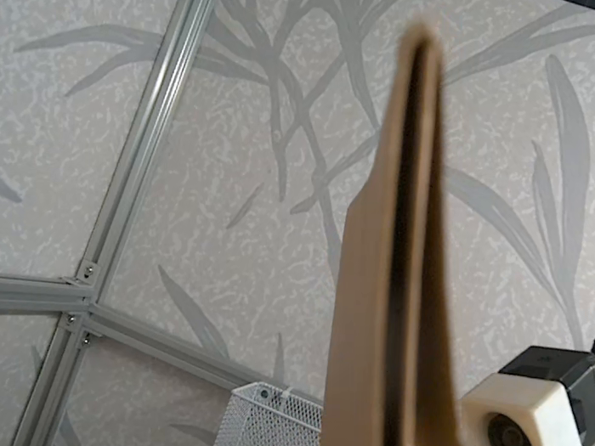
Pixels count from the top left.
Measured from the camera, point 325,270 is 0.757 meters away.
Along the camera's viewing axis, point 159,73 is 0.830 meters out.
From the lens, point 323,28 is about 0.807 meters away.
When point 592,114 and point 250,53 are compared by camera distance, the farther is point 250,53.
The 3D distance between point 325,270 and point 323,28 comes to 0.311 meters.
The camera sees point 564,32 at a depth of 0.716 meters.
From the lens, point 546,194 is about 0.695 meters away.
